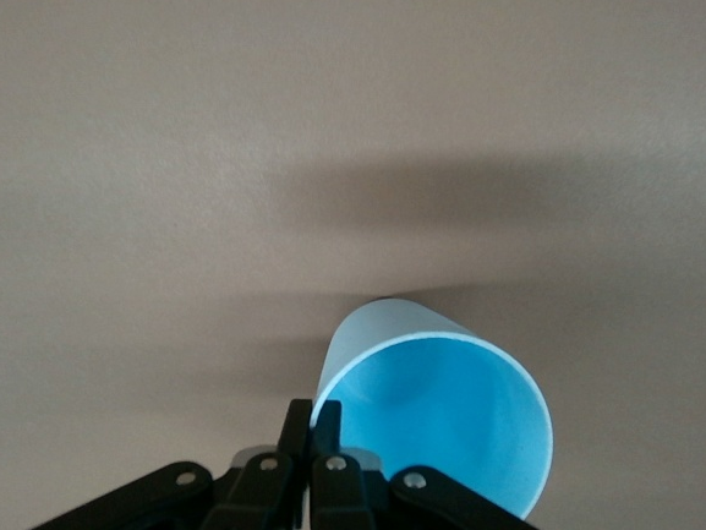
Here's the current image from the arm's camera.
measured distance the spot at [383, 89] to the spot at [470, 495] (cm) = 16.3
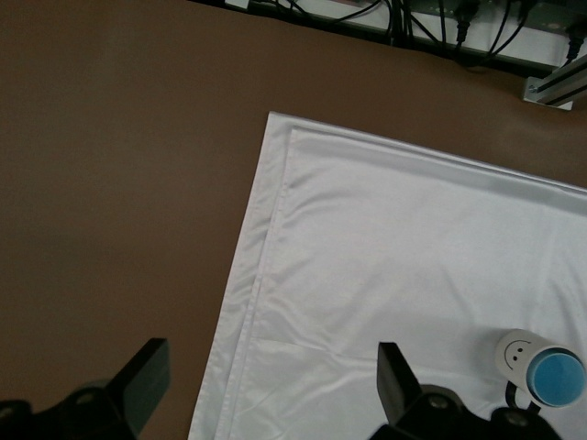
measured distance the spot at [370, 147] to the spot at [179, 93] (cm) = 32.9
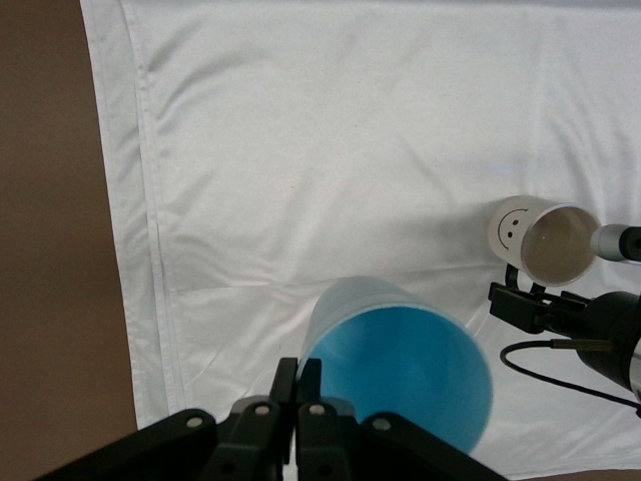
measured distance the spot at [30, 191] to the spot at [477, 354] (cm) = 50.0
